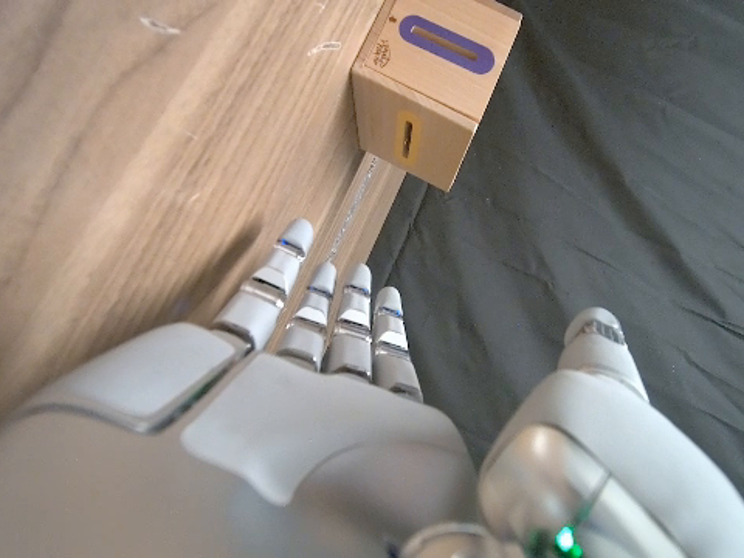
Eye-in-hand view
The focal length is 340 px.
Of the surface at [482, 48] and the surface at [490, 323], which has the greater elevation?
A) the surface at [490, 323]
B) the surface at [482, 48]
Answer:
A
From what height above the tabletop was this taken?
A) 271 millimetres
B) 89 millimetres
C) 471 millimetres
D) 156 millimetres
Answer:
B
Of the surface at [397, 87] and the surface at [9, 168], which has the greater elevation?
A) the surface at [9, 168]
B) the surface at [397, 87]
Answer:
B
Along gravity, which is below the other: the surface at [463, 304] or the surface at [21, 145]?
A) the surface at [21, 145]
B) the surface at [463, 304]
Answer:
A
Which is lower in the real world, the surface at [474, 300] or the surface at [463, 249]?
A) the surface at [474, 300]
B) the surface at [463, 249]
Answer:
B
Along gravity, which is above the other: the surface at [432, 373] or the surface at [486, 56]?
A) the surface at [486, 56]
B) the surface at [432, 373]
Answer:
B
